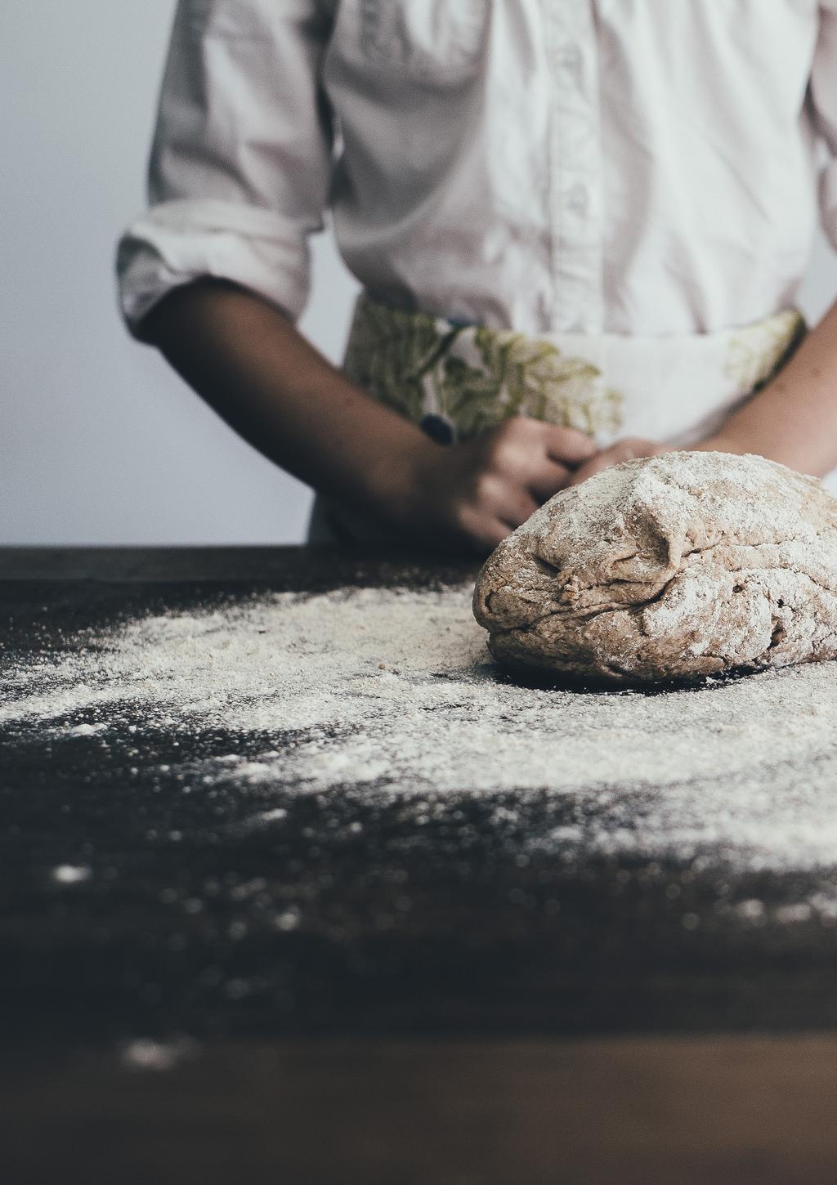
| lens-to-shirt cuff seen at (211, 254) distance | 114.6 cm |
| the apron seen at (550, 385) camera distance | 108.3 cm |
| real distance the shirt cuff seen at (211, 254) to the apron seen at (550, 385) | 24.8 cm |
